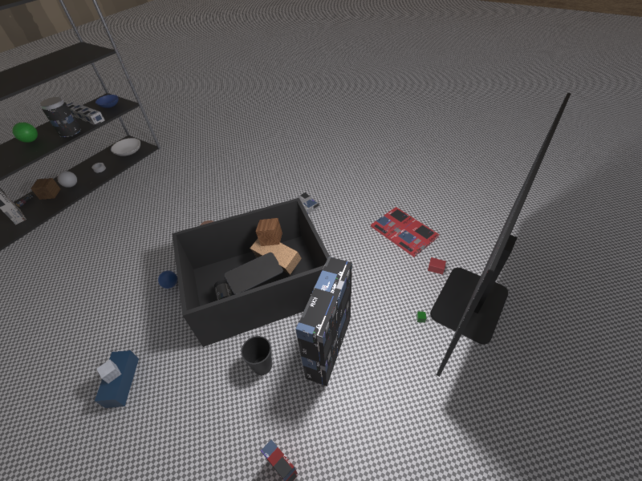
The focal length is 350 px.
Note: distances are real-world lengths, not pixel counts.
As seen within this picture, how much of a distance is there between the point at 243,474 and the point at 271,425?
0.111m

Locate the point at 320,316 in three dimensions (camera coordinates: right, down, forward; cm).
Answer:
(-0.1, 15.7, 73.6)

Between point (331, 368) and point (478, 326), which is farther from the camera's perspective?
point (478, 326)

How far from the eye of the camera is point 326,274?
0.807m

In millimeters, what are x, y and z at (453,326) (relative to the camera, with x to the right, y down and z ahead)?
(367, 240, 984)

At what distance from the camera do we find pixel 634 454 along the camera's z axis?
771 millimetres

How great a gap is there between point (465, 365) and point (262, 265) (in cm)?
60.4

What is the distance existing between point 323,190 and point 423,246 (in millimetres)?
463

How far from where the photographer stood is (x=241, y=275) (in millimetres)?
980

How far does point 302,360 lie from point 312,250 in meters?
0.389

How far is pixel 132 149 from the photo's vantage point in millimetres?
1662

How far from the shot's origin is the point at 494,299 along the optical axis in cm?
103.6

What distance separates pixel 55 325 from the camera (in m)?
1.056

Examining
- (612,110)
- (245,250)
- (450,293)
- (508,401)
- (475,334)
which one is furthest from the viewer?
(612,110)

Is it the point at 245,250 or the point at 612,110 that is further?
the point at 612,110

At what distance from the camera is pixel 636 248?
1150mm

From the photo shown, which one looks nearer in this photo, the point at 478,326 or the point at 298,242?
the point at 478,326

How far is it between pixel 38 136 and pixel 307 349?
4.503 ft

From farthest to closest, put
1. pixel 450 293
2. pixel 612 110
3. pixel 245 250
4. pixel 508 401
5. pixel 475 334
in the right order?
pixel 612 110
pixel 245 250
pixel 450 293
pixel 475 334
pixel 508 401

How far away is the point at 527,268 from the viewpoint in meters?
1.118

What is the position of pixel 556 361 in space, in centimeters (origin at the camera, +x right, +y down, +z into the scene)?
(60.9, 31.2, 91.6)

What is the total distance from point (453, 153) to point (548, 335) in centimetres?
86.7

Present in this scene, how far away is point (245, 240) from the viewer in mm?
1164
